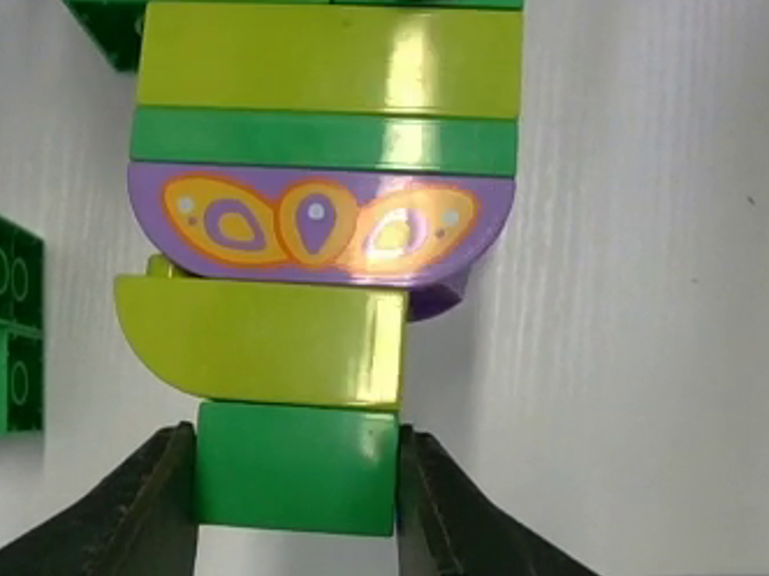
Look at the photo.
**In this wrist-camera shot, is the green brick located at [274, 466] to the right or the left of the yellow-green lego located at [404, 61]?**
Left.

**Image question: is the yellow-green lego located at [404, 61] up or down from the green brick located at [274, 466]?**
Up.

